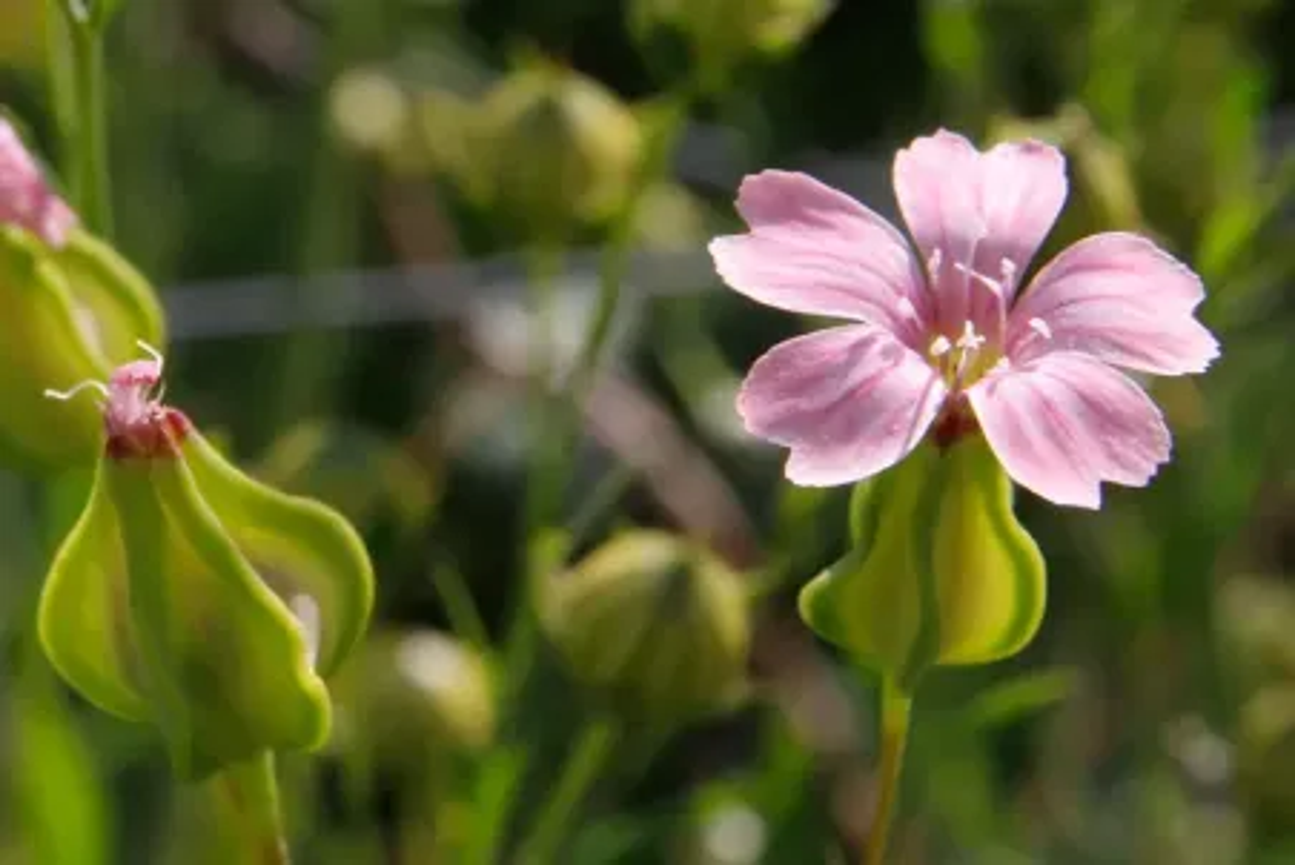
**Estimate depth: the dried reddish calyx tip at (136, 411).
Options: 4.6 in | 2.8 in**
4.6 in

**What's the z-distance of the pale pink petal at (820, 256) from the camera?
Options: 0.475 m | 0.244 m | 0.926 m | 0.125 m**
0.125 m

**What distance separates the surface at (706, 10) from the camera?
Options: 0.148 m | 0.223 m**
0.148 m

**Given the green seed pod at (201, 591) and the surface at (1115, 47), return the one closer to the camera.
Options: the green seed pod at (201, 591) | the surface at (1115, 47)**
the green seed pod at (201, 591)

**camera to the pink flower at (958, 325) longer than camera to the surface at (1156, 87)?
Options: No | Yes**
No

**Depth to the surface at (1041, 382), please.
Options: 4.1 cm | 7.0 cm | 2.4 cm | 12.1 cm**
12.1 cm

